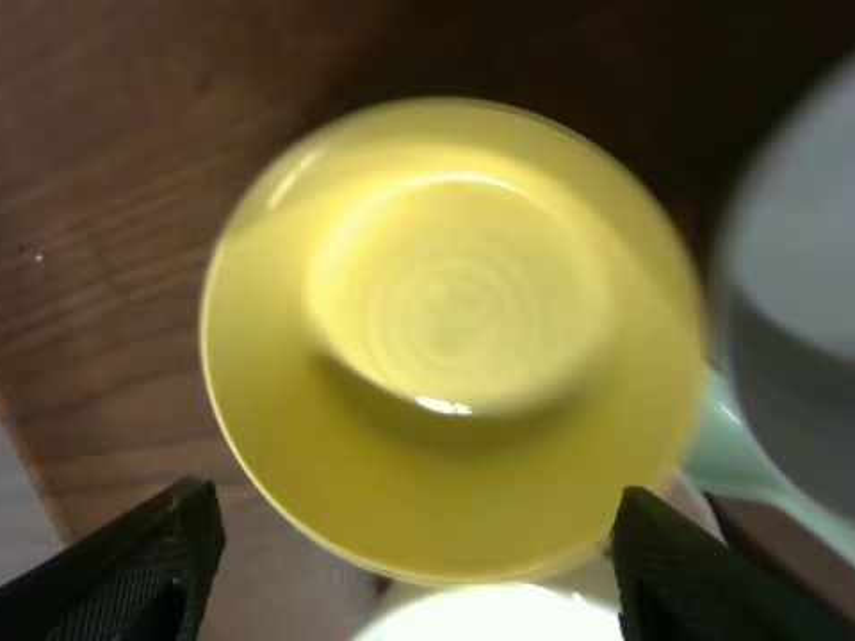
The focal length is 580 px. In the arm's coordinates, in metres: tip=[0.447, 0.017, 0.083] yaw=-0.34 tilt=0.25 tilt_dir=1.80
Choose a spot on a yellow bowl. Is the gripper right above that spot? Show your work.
Yellow bowl: pixel (453, 332)
Going straight down, the gripper lands at: (450, 369)
Offset right in the image ≈ 0.001 m
Offset up in the image ≈ 0.012 m
Image right, in the arm's axes = (cos(yaw), sin(yaw)) = (cos(-0.34), sin(-0.34)) = (0.943, -0.333)
Image up, in the arm's axes = (-sin(yaw), cos(yaw)) = (0.333, 0.943)
Move = offset right × image right + offset up × image up = 0.001 × (0.943, -0.333) + 0.012 × (0.333, 0.943) = (0.005, 0.011) m
Target = tip + move = (0.447, 0.017) + (0.005, 0.011) = (0.452, 0.028) m
Length of the move = √(0.005² + 0.011²) = 0.012 m
Lined up (within 0.02 m)? 0.012 < 0.02, so yes
